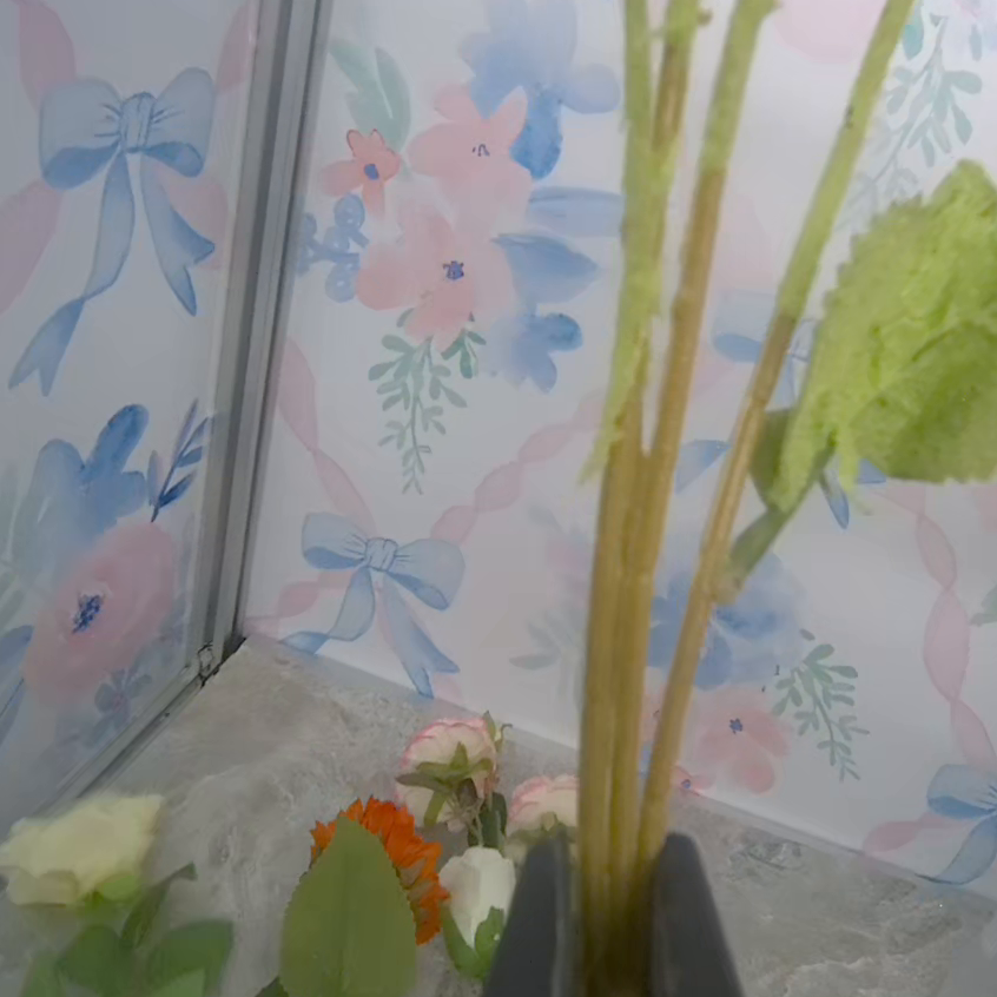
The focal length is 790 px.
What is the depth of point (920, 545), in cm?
61.2
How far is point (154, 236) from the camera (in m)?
0.489
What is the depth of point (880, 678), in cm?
64.8
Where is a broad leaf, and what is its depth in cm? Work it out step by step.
Position in the image: (351, 933)
Edge pixels: (287, 911), (413, 926)
Size in the image = √((413 - 287)² + (926 - 911)²) = 127 px
Actual size ≈ 6.8 cm
Depth = focal length · actual size / size in the image = 790 · 6.8 / 127 = 42.3 cm
